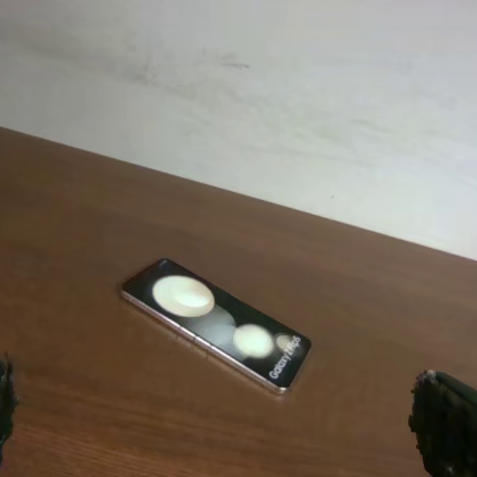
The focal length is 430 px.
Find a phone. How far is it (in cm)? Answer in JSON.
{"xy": [216, 322], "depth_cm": 36.9}
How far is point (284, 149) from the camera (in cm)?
58.9
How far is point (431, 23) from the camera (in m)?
0.499
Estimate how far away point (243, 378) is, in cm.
33.2
